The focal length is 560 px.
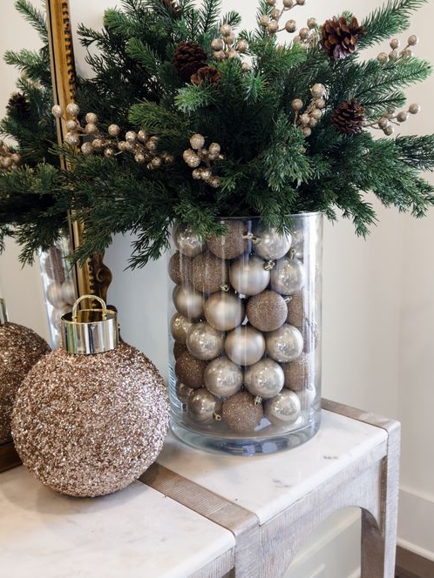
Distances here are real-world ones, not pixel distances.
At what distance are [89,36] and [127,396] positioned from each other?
0.55 m

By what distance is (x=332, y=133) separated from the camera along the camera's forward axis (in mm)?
731

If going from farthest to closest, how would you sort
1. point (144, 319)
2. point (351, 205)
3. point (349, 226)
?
point (349, 226), point (144, 319), point (351, 205)

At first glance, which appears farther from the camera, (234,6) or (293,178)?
(234,6)

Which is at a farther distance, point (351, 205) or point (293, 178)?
point (351, 205)

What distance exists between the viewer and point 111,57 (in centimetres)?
83

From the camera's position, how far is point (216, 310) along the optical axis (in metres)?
0.76

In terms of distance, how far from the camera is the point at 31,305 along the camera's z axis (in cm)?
86

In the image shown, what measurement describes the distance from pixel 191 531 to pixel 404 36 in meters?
1.47

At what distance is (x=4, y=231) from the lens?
0.80 m

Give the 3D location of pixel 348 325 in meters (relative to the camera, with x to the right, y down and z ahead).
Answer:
(0.37, 0.10, 1.55)

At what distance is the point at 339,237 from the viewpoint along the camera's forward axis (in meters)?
1.46

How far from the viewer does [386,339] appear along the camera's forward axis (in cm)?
170

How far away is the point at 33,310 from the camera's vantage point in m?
0.87

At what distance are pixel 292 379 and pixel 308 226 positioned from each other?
8.7 inches

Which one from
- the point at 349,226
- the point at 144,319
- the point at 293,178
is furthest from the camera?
the point at 349,226

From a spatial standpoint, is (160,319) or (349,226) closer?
(160,319)

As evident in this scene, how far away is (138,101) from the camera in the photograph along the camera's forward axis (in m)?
0.81

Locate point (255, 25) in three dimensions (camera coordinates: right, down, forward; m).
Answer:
(0.08, -0.56, 1.15)

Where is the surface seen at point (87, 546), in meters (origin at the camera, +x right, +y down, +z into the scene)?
(-0.14, 0.28, 0.62)

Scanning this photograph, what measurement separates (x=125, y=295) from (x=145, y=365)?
30 cm

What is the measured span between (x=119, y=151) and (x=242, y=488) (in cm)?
46

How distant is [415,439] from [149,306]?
44.0 inches
